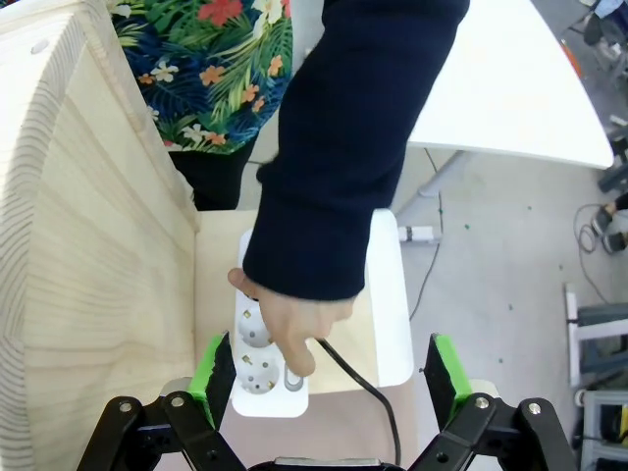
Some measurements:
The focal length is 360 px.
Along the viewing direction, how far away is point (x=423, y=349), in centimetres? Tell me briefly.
In camera coordinates, point (x=423, y=349) has a depth of 132.5 cm.

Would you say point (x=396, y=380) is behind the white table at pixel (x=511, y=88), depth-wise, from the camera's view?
Nope

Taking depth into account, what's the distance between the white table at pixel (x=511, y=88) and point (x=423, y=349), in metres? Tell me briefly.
The distance separating the white table at pixel (x=511, y=88) and point (x=423, y=349) is roughly 1.032 m.

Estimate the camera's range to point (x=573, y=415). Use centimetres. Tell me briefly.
Point (x=573, y=415) sits 130.9 cm from the camera.

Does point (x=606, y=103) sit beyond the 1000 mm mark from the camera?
Yep

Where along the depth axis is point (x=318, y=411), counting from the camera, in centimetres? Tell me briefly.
The range from the camera to point (x=318, y=411) is 38.2 cm.

